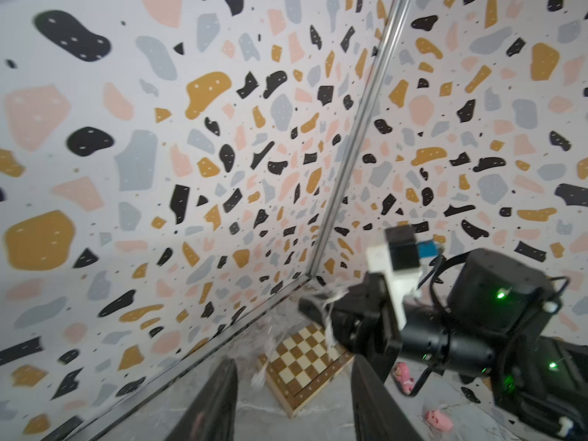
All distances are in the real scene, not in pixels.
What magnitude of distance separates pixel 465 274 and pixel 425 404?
0.491 m

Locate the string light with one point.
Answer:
[329, 334]

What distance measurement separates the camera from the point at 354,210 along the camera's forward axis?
2.355 ft

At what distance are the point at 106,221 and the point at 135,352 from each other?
0.792ft

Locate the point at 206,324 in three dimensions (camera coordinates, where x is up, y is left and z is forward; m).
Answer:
(-0.217, 0.194, 0.546)

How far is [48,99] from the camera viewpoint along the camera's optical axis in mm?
215

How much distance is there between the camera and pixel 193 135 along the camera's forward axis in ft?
1.112

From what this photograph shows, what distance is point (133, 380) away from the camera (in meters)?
0.430

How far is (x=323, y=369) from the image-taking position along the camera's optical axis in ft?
1.739

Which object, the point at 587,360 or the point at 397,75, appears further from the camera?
the point at 397,75

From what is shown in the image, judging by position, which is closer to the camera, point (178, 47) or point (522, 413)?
point (522, 413)

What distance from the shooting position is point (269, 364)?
515 mm

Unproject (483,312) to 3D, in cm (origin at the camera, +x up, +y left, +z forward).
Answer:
(-7.7, -17.0, 21.7)

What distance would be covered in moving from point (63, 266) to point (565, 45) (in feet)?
2.652

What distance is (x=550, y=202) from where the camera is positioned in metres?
0.479

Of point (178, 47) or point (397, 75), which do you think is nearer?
point (178, 47)

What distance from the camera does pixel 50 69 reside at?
21.0cm

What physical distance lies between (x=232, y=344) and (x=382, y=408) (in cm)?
57.5
